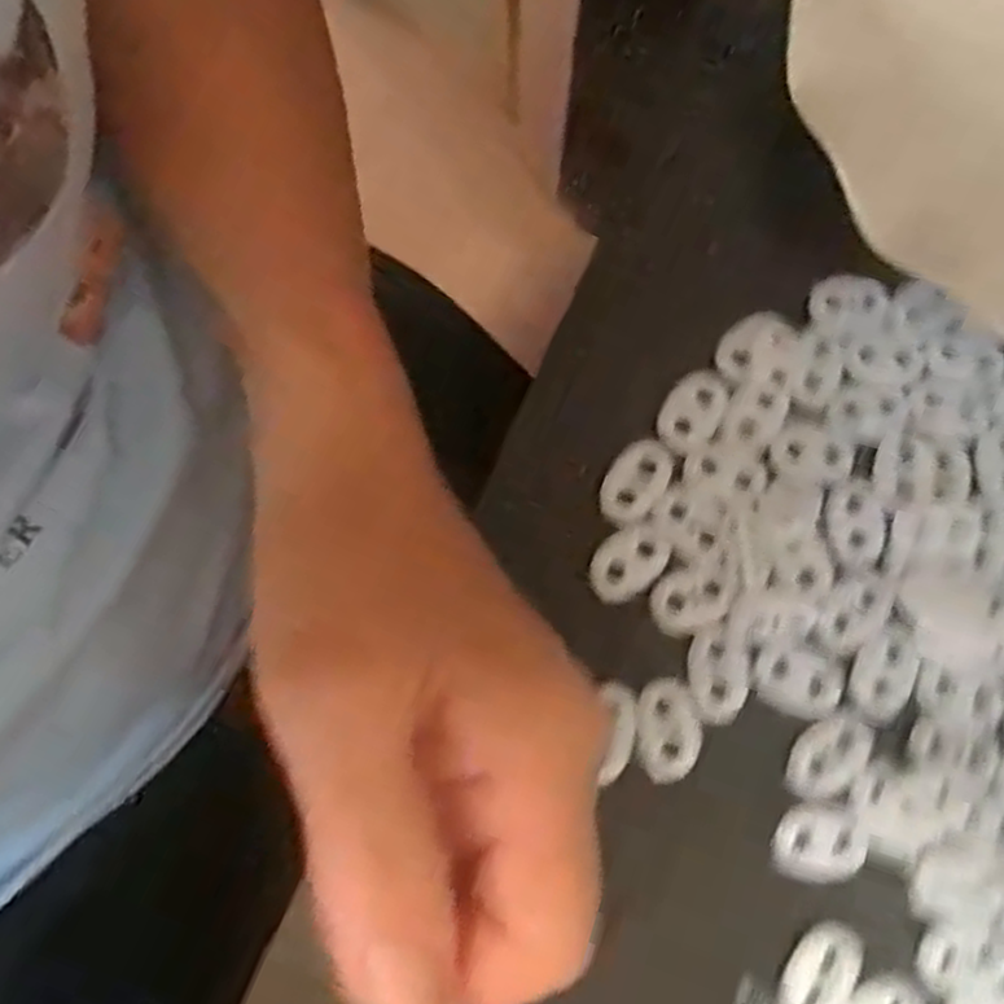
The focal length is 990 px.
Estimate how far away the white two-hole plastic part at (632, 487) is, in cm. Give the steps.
Opposite edges: (661, 444), (609, 522)
True size ~ 2.5 cm
Size in the image = sqrt((661 - 609)**2 + (522 - 444)**2) = 94 px
Depth = focal length * true size / size in the image = 990 * 2.5 / 94 = 26.3 cm
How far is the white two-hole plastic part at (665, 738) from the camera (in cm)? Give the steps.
Opposite edges: (669, 679), (669, 784)
True size ~ 2.6 cm
Size in the image = 784 - 679 = 105 px
Depth = focal length * true size / size in the image = 990 * 2.6 / 105 = 24.5 cm
